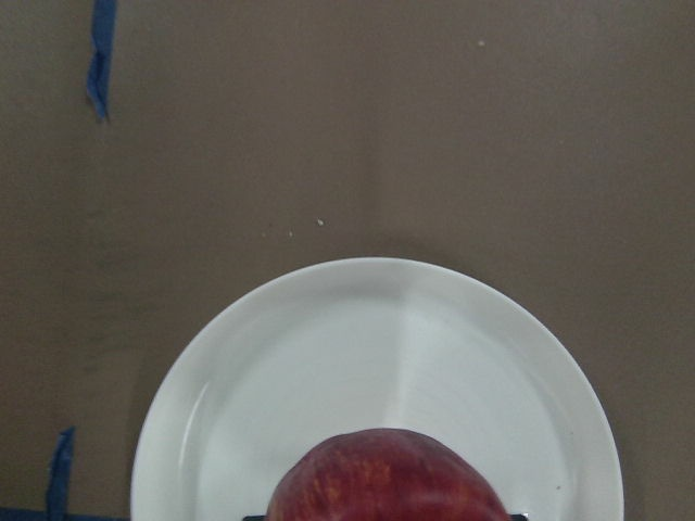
- Is point x=189, y=383 in excess of 0.1 metres from the lens? Write 1 for yes and 0 for no.
- 1
- Less than 0.1 metres between the lens and point x=618, y=106? Write 1 for yes and 0 for no.
- 0
- I'd like the distance from the camera to point x=445, y=342. (Unit: m)
- About 0.238 metres
- what is distance of point x=207, y=231 to the camera
(Unit: m)
- About 0.249 metres
- how about point x=539, y=245, is it farther than 0.6 metres from the camera
Write 1 for yes and 0 for no.
- 0
- how far away is point x=189, y=383 from point x=539, y=245
(Unit: m)
- About 0.170 metres
